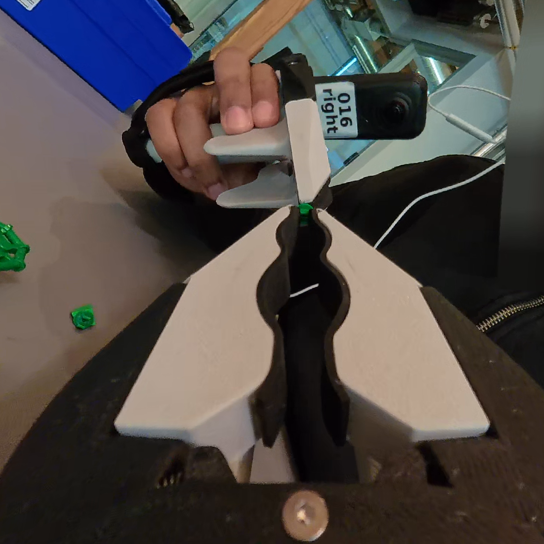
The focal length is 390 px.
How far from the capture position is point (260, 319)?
0.286 ft

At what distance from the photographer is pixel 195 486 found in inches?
2.22

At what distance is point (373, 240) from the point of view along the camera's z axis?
1.196ft

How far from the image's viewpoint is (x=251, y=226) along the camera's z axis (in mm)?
388

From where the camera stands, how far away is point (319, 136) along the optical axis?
17.1cm

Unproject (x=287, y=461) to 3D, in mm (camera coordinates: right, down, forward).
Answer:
(11, 116, 243)

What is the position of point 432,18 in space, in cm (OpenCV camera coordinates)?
(151.7, -239.1, 336.7)

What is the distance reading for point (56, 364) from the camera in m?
0.162

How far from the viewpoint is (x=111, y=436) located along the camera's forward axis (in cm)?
6.8

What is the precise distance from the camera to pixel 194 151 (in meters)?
0.232

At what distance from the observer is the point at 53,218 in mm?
221

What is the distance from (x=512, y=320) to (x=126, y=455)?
27.4 centimetres

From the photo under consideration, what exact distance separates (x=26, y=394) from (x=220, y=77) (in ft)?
0.560

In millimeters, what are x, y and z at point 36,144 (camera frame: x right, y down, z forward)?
(-146, -81, 256)

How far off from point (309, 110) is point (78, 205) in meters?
0.157
